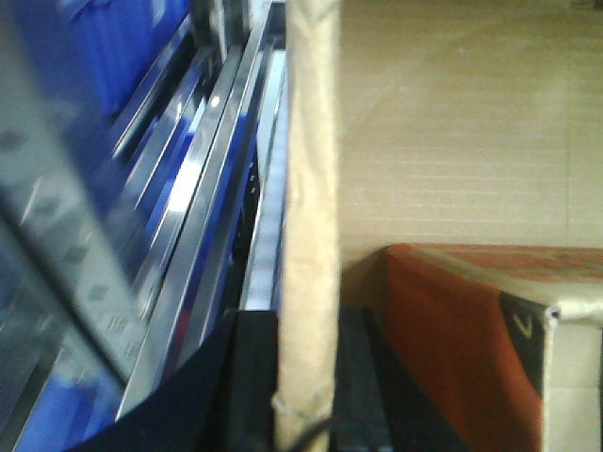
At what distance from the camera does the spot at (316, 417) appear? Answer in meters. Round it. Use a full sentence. In this image, the depth of the spot at (316, 417) is roughly 0.07 m.
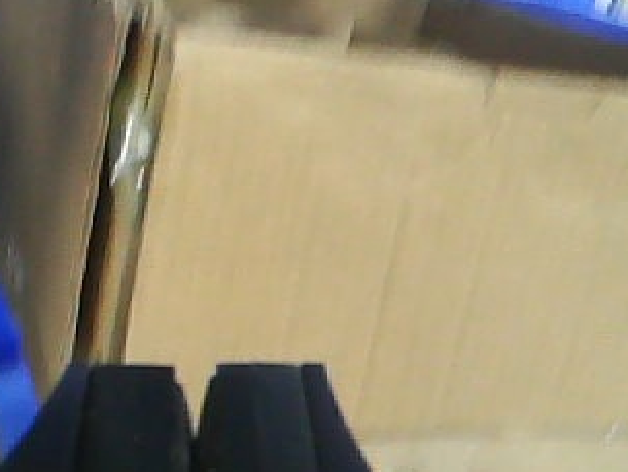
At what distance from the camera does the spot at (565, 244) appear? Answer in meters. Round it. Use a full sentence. In this image, the depth of the spot at (565, 244) is roughly 0.42 m.
